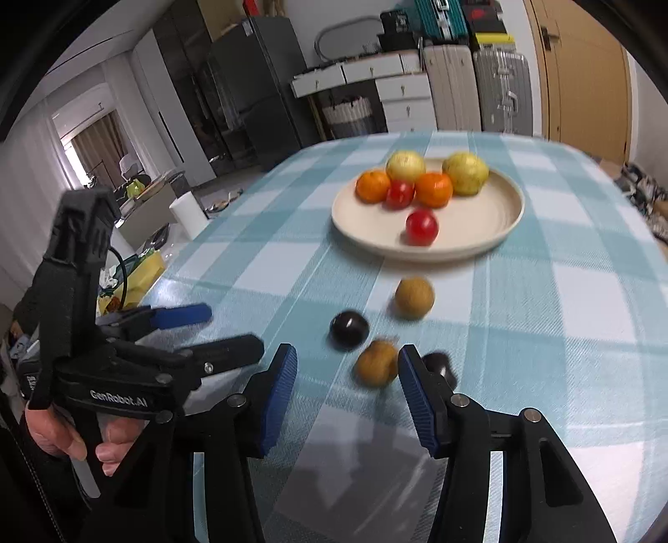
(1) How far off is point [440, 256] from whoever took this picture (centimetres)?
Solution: I'd estimate 17.6 cm.
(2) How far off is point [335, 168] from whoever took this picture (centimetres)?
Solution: I'd estimate 41.6 cm.
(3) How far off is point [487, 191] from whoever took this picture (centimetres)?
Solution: I'd estimate 24.2 cm.
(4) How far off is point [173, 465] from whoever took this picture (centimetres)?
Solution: I'd estimate 4.7 cm.
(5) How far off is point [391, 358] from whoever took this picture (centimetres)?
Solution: I'd estimate 13.4 cm.
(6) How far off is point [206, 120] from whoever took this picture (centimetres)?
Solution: I'd estimate 189.9 cm.
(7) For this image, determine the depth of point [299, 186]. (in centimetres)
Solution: Its depth is about 39.9 cm.
